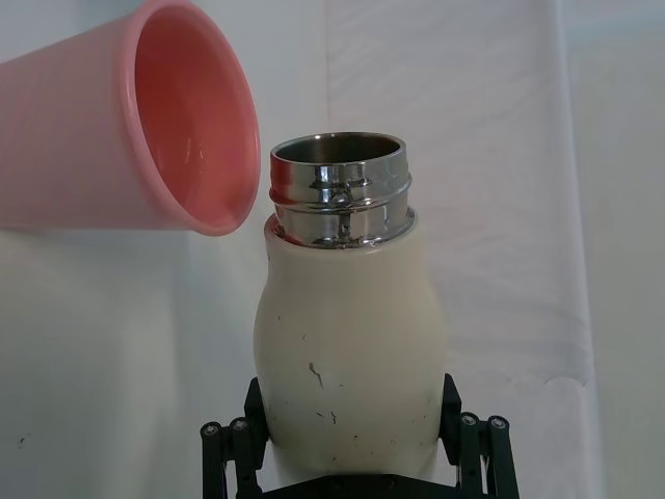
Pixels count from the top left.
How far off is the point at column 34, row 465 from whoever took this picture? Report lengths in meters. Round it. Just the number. 0.15
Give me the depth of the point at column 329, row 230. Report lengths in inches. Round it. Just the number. 4
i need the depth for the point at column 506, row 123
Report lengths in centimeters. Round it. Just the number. 48
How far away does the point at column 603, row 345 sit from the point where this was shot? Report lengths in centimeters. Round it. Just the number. 50
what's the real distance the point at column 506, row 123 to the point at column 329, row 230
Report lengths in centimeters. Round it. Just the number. 45
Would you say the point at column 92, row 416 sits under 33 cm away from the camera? yes
